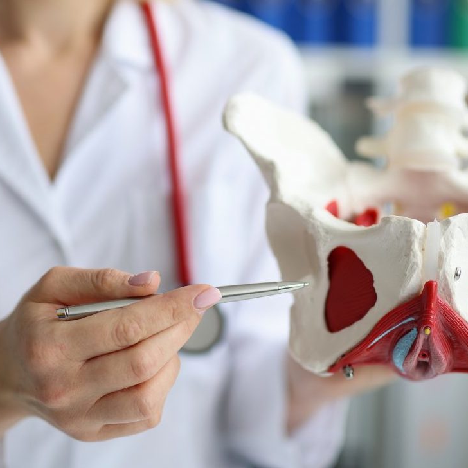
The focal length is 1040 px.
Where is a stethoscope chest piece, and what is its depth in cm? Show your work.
Pixel: (206, 332)
Edge pixels: (191, 353), (220, 312)
Apparent size = √((220 − 191)² + (353 − 312)²) = 50 px
True size ≈ 3.4 cm
Distance from the camera = focal length × true size / apparent size = 1040 × 3.4 / 50 = 70.7 cm
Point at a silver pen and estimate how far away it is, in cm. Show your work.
Pixel: (224, 289)
Edge pixels: (56, 313), (307, 285)
Apparent size = √((307 − 56)² + (313 − 285)²) = 253 px
True size ≈ 13.6 cm
Distance from the camera = focal length × true size / apparent size = 1040 × 13.6 / 253 = 55.9 cm
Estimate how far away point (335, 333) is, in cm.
58.1
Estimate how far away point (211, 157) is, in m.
0.841
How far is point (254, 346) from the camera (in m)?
0.834
